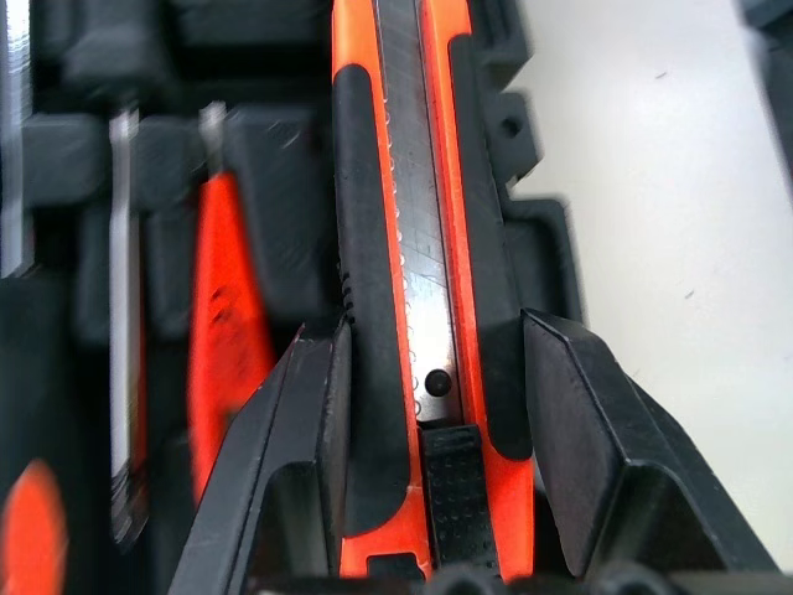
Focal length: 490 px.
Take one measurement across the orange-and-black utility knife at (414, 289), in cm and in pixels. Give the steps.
True span ≈ 3.5 cm
Opposite edges: (345, 291), (513, 288)
Span in pixels = √((513 - 345)² + (291 - 288)²) = 168 px
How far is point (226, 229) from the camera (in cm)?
10.6
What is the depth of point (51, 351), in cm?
9.9
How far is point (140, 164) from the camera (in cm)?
10.6
